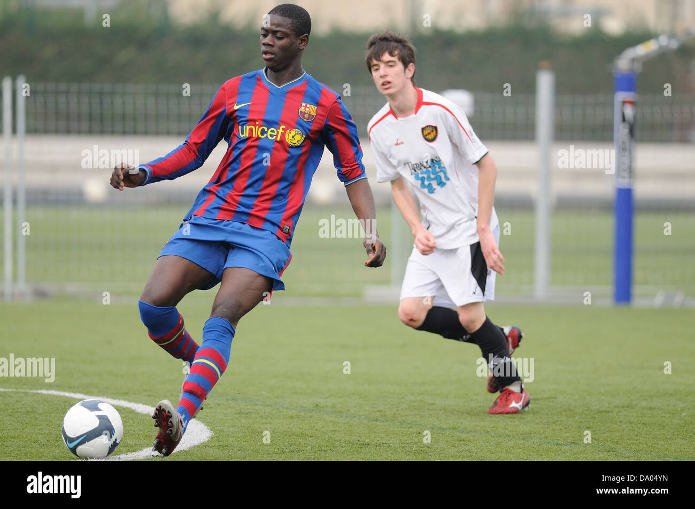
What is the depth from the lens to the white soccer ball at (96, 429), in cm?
818.7
